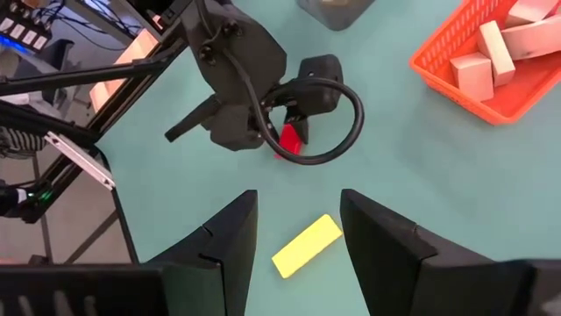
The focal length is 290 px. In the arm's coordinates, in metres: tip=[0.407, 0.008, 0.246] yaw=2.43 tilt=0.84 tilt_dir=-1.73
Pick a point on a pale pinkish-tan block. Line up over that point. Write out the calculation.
Pale pinkish-tan block: at (472, 69)
Where the gripper would land: (402, 235)
Offset right in the image ~ 0.093 m
Offset up in the image ~ 0.161 m
Image right, in the arm's axes = (cos(yaw), sin(yaw)) = (cos(2.43), sin(2.43)) = (-0.757, 0.653)
Image up, in the arm's axes = (-sin(yaw), cos(yaw)) = (-0.653, -0.757)
Move = offset right * image right + offset up * image up = 0.093 * (-0.757, 0.653) + 0.161 * (-0.653, -0.757) = (-0.176, -0.061) m
Goal = tip + move = (0.407, 0.008) + (-0.176, -0.061) = (0.231, -0.053) m
Length of the move = sqrt((-0.176)**2 + (-0.061)**2) = 0.186 m
Lined up before the move (within 0.02 m)? 0.186 >= 0.02, so no
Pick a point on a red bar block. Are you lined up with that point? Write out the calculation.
Red bar block: at (291, 141)
Where the gripper would land: (402, 235)
Offset right in the image ~ -0.121 m
Offset up in the image ~ 0.124 m
Image right, in the arm's axes = (cos(yaw), sin(yaw)) = (cos(2.43), sin(2.43)) = (-0.757, 0.653)
Image up, in the arm's axes = (-sin(yaw), cos(yaw)) = (-0.653, -0.757)
Move = offset right * image right + offset up * image up = -0.121 * (-0.757, 0.653) + 0.124 * (-0.653, -0.757) = (0.011, -0.173) m
Goal = tip + move = (0.407, 0.008) + (0.011, -0.173) = (0.418, -0.165) m
Length of the move = sqrt(0.011**2 + (-0.173)**2) = 0.173 m
Lined up (within 0.02 m)? 0.173 >= 0.02, so no
